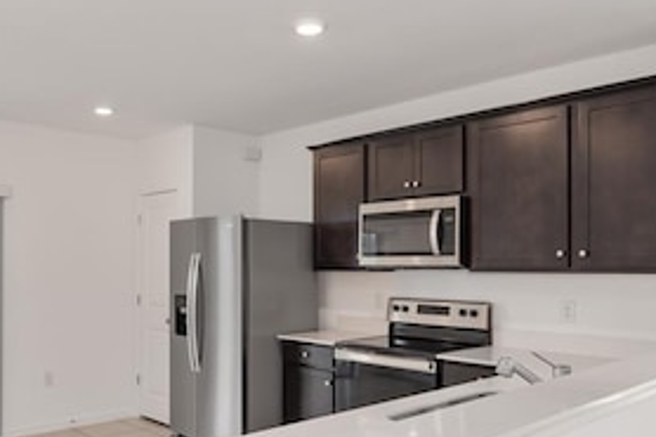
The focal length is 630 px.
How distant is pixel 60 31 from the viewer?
10.3ft

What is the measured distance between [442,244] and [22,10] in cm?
263

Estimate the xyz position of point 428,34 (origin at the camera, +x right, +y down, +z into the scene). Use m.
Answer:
(0.49, -0.91, 3.36)

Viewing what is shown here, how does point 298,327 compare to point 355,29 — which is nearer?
point 355,29

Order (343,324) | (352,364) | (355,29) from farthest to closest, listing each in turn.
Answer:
(343,324) → (352,364) → (355,29)

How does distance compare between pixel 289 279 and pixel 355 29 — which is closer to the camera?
pixel 355 29

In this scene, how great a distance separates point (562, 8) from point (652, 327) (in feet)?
5.65

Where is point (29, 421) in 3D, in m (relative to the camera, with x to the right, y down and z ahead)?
(-2.47, 1.68, 4.80)

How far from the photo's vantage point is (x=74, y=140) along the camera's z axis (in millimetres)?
5338

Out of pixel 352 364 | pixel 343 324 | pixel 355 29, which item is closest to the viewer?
pixel 355 29

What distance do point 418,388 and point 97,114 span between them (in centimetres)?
311

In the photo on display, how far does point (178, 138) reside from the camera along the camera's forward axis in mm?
5331

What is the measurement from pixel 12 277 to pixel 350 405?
2.90m

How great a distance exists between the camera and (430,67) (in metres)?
3.91

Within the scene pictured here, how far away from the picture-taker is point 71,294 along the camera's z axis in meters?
5.20

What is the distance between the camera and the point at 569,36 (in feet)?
11.4

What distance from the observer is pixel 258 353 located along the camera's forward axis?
15.0 ft

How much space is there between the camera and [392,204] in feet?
14.1

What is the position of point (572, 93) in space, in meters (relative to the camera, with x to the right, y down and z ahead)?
(1.30, -0.65, 3.62)

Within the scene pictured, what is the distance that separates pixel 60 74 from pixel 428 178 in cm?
239

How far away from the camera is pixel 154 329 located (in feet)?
17.8

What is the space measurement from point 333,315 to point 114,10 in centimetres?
297
